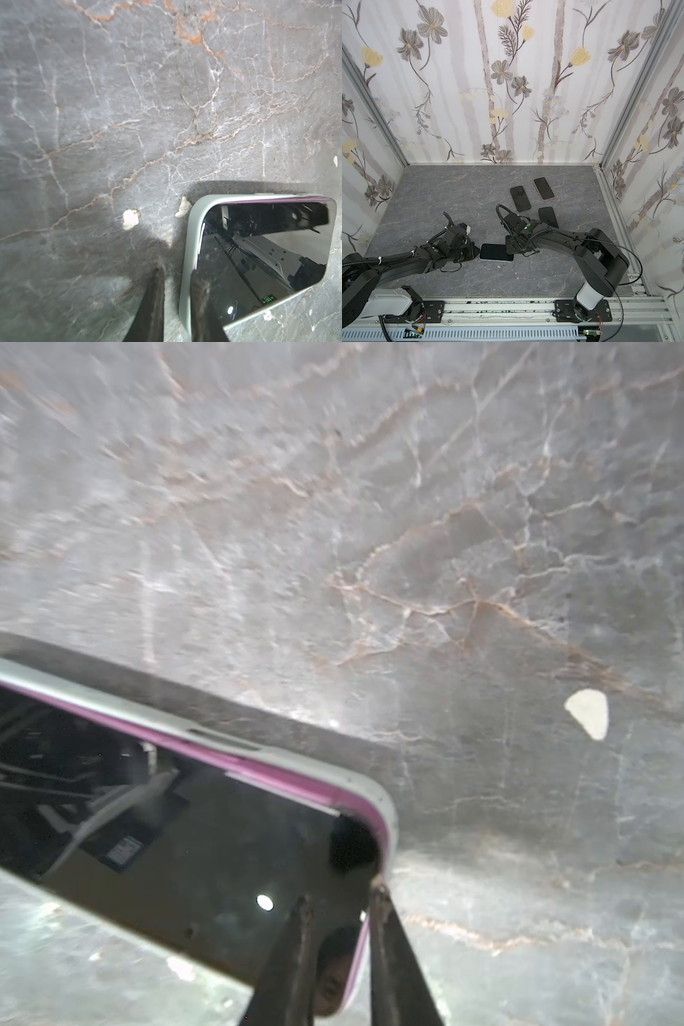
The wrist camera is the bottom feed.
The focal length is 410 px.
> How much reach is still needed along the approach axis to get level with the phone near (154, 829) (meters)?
approximately 0.034 meters
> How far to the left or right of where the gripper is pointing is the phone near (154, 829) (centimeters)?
left by 5.6 centimeters
